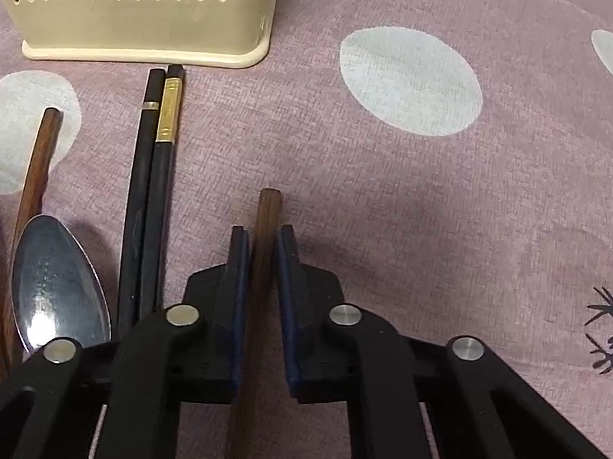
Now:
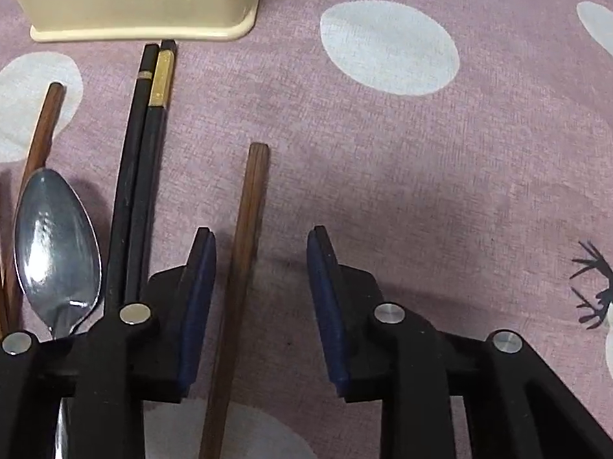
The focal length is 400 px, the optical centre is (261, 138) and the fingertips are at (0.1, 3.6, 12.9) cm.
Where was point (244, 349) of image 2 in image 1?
[265, 408]
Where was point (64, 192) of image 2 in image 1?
[65, 241]
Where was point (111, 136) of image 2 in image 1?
[115, 173]
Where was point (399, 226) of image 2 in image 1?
[425, 279]
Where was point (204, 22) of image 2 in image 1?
[215, 47]
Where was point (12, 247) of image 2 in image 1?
[9, 295]
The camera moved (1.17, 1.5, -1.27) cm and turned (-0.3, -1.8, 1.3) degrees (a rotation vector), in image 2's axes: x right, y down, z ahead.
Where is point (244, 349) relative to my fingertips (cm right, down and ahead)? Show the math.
In image 1: (265, 408)
Lens distortion: too large to triangulate
Estimated depth ≈ 11.3 cm
Right of the camera ≈ -0.5 cm
Down from the camera ≈ 6.6 cm
Offset = (right, down, depth) - fingertips = (-0.5, 6.6, 11.3) - (0.1, 3.6, 12.9) = (-0.6, 3.0, -1.6) cm
Is that point where the fingertips would close? no
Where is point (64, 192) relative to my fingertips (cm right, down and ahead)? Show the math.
In image 1: (65, 241)
Lens distortion: too large to triangulate
Estimated depth ≈ 12.5 cm
Right of the camera ≈ -6.8 cm
Down from the camera ≈ 1.9 cm
Offset = (right, down, depth) - fingertips = (-6.8, 1.9, 12.5) - (0.1, 3.6, 12.9) = (-6.9, -1.7, -0.4) cm
Is that point where the fingertips would close? no
